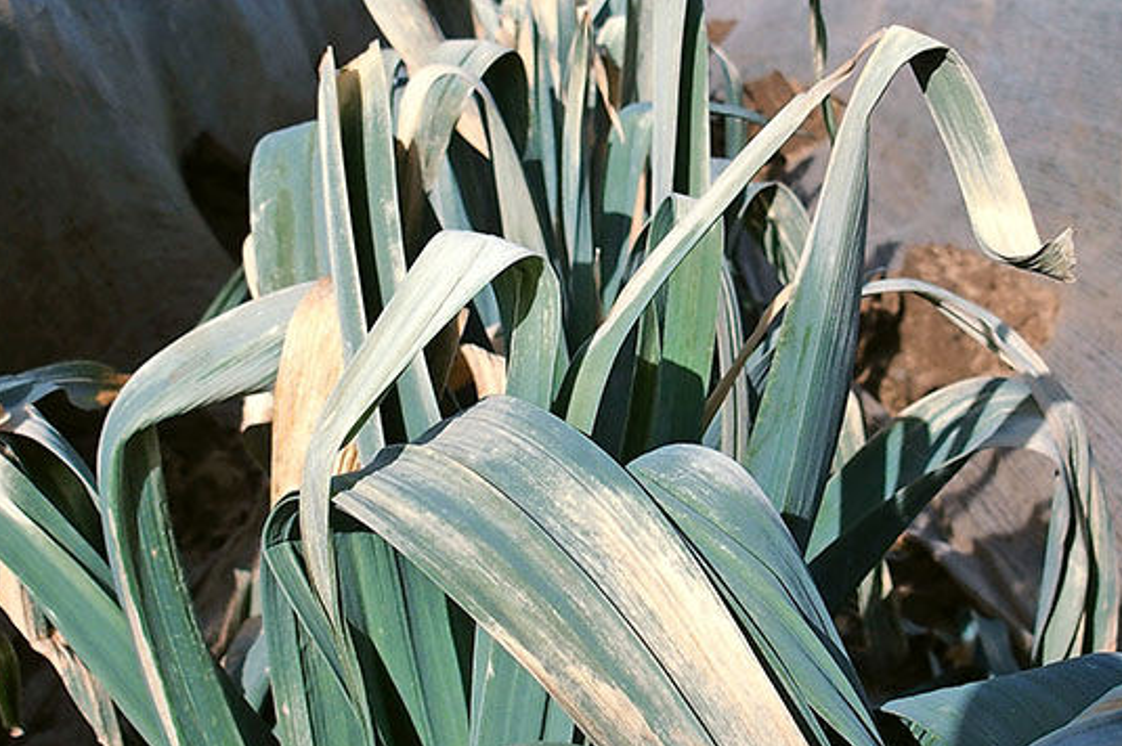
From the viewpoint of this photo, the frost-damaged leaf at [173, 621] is 80.0 cm away.
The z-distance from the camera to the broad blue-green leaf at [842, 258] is 73.9 cm.
